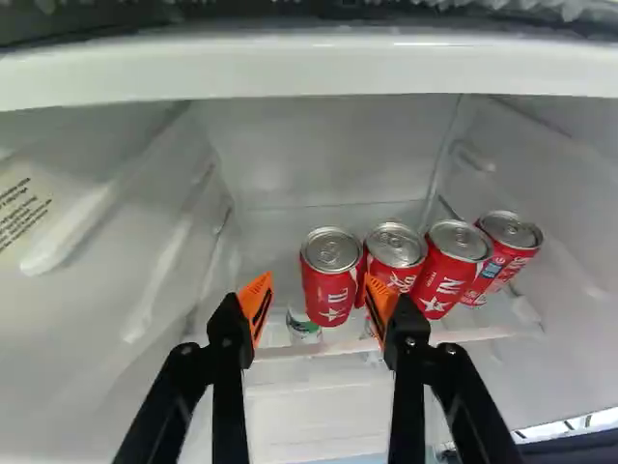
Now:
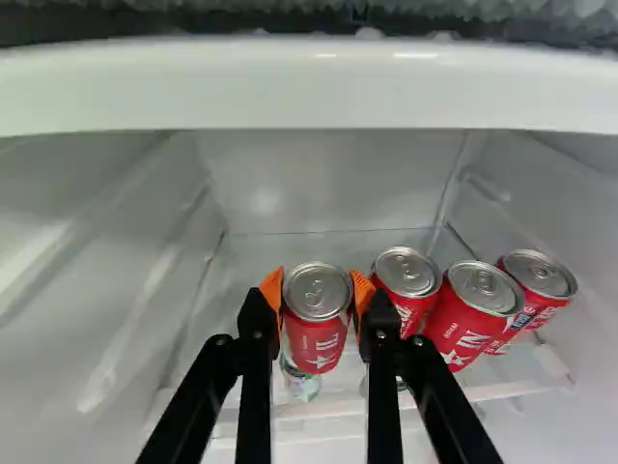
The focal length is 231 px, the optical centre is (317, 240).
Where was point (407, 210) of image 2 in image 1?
[401, 183]
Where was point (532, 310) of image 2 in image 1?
[502, 261]
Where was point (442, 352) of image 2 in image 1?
[426, 301]
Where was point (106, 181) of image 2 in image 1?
[132, 153]
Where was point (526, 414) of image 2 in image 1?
[505, 361]
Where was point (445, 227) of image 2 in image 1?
[437, 200]
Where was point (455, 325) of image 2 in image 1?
[434, 273]
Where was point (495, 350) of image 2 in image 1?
[474, 301]
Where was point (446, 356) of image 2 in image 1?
[429, 303]
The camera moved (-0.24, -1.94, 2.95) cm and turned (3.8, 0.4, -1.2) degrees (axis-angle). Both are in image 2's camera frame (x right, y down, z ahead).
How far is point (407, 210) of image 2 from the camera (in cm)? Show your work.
In image 1: (401, 183)
Lens distortion: small
With the camera's turn undone = (401, 183) rotated by (-3.8, -0.4, 1.2) degrees = (399, 201)
Disparity in y = 201 - 210 = -9 px, too small to triangulate
Estimated depth: about 38.7 cm
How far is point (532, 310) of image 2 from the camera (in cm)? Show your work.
In image 1: (502, 261)
Lens distortion: small
With the camera's turn undone = (502, 261) rotated by (-3.8, -0.4, 1.2) degrees = (500, 280)
Disparity in x = 500 - 532 = -32 px
Pixels from centre = 500 - 317 = 183 px
Depth = (focal length * move right - pixels from centre * move ahead) / disparity = (231 * (-0.24) - 183 * 2.95) / (-32) = (-55.44 - 539.85) / (-32) = -595.29 / (-32) = 18.6 cm
